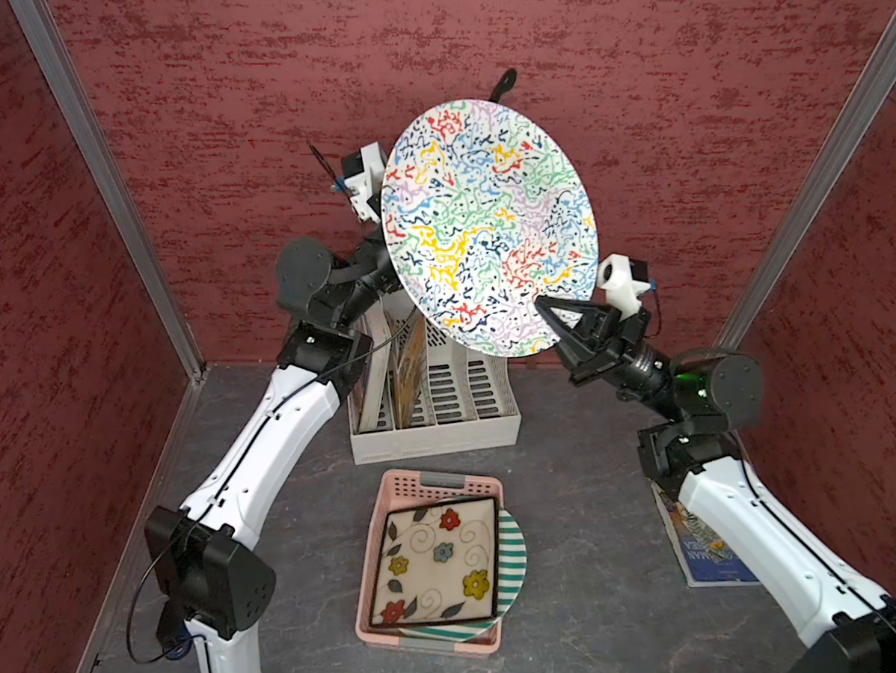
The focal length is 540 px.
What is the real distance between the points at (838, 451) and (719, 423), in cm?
58.2
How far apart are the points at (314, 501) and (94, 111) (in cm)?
72.6
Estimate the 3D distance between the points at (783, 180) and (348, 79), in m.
0.746
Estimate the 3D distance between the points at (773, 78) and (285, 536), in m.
1.067
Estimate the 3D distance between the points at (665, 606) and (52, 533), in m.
0.963
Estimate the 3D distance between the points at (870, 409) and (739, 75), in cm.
54.1
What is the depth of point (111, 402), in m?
0.954
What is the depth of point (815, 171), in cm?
90.2
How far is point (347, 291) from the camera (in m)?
0.532
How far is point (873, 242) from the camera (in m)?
0.827
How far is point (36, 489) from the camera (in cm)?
77.0
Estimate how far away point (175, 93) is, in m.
0.827
